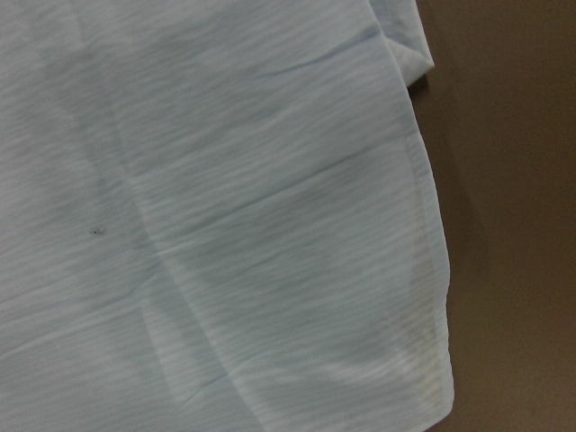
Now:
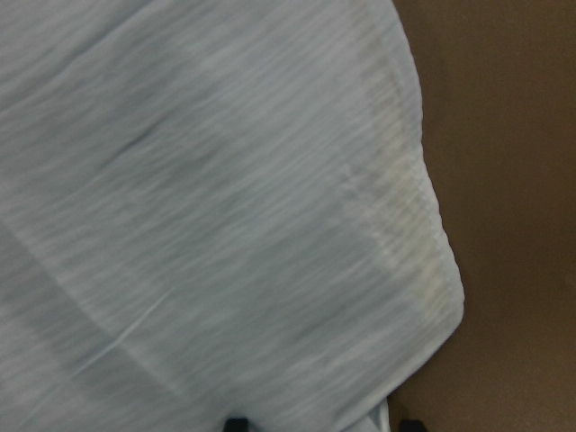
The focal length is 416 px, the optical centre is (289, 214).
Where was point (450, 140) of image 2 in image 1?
[463, 300]
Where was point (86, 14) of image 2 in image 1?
[247, 187]
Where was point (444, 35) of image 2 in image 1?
[473, 230]
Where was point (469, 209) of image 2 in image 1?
[467, 347]
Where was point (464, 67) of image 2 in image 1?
[484, 254]
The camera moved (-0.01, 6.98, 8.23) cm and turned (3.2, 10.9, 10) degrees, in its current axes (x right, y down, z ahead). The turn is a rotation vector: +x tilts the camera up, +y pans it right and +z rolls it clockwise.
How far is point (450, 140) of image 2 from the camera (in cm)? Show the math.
Match in image 1: (463, 300)
Lens distortion: small
Corrected for the turn = (463, 300) rotated by (-3.2, -10.9, -10) degrees = (391, 295)
Shift in y = 295 - 140 = 155 px
Pixels from centre = 295 - 214 = 81 px
Depth = (focal length · move down - pixels from centre · move ahead) / shift = (416 · 6.98 - 81 · 8.23) / 155 = (2903.68 - 666.63) / 155 = 2237.05 / 155 = 14.4 cm
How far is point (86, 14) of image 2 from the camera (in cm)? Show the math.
Match in image 1: (247, 187)
Lens distortion: small
Corrected for the turn = (247, 187) rotated by (-3.2, -10.9, -10) degrees = (163, 225)
Shift in y = 225 - 14 = 211 px
Pixels from centre = 225 - 214 = 11 px
Depth = (focal length · move down - pixels from centre · move ahead) / shift = (416 · 6.98 - 11 · 8.23) / 211 = (2903.68 - 90.53) / 211 = 2813.15 / 211 = 13.3 cm
